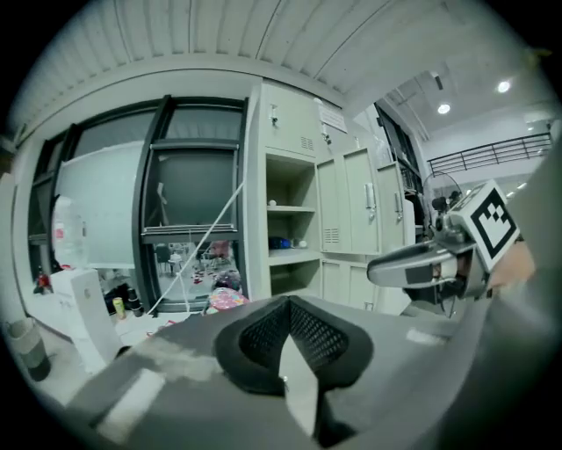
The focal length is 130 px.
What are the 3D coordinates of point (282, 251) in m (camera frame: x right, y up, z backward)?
(-0.010, -0.114, -0.632)

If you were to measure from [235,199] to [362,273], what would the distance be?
105.2 cm

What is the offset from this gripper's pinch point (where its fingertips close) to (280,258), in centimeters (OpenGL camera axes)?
(-2.3, -6.5, -39.3)

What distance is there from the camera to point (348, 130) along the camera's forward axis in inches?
28.29

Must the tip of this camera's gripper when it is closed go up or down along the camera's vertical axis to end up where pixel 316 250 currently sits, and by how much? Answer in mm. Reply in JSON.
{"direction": "down", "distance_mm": 52}

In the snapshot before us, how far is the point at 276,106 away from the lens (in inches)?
20.56

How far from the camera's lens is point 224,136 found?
3.880 ft

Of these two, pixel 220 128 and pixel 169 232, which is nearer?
pixel 169 232

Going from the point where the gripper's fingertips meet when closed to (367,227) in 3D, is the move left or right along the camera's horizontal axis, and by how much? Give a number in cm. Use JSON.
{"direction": "right", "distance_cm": 30.3}

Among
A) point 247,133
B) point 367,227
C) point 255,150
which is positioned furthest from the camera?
point 247,133

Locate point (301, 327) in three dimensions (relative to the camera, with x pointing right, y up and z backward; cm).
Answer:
(1.3, -7.5, -8.6)

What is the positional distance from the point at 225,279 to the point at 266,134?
4.424ft

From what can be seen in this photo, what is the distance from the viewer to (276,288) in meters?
0.733

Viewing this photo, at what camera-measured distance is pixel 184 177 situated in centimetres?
104.4

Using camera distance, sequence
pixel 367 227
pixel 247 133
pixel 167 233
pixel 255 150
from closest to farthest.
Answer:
pixel 367 227, pixel 255 150, pixel 167 233, pixel 247 133

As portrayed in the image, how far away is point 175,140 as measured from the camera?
884mm

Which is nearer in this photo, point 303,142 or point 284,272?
point 303,142

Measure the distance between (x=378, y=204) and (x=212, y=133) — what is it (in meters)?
1.630

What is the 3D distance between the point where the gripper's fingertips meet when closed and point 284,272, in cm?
87.4

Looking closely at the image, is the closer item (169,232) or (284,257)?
(284,257)

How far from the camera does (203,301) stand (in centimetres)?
107.3

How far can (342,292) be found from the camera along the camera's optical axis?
1.688 ft

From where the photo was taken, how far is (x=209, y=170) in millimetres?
1107

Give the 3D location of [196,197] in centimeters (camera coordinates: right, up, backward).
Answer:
(-82.6, 29.1, -109.5)

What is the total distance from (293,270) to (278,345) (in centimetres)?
82.0

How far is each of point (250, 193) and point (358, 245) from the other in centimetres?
55.3

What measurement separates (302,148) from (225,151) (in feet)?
3.114
